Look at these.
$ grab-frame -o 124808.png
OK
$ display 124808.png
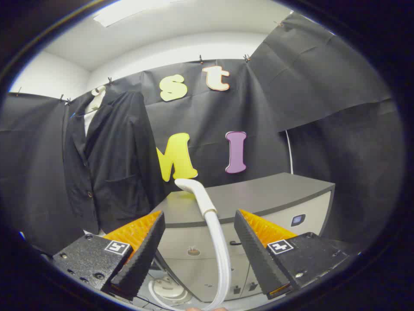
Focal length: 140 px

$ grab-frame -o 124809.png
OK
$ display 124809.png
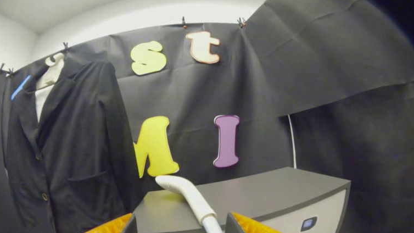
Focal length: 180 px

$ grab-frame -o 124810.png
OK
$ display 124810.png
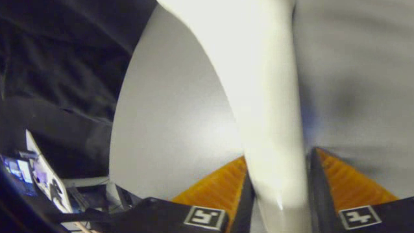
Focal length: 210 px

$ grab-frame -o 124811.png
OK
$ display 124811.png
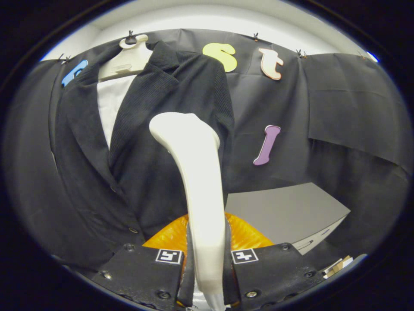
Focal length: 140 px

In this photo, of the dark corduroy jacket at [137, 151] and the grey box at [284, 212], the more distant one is the grey box.
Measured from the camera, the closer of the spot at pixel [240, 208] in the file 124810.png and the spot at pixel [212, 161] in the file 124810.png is the spot at pixel [240, 208] in the file 124810.png.
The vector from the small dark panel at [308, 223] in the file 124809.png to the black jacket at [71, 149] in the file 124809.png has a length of 23.9 inches.
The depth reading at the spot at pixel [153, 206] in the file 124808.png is 16.4 inches.
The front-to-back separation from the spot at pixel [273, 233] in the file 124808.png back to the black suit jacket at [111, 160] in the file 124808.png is 11.3 inches.
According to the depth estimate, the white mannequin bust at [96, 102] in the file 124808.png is 16.4 inches from the camera.
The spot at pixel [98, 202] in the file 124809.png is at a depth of 11.9 inches.
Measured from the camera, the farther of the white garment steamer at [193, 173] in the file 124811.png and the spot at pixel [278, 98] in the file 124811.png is the spot at pixel [278, 98] in the file 124811.png.
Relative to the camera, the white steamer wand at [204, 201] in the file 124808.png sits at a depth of 12.4 inches.
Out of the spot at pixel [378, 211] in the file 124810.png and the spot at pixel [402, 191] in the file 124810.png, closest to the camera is the spot at pixel [378, 211] in the file 124810.png.
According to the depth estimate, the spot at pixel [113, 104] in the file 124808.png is 16.7 inches from the camera.
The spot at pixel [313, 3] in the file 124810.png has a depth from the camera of 5.8 inches.
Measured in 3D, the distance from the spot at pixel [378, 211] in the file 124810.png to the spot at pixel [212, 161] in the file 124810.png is 5.4 inches.
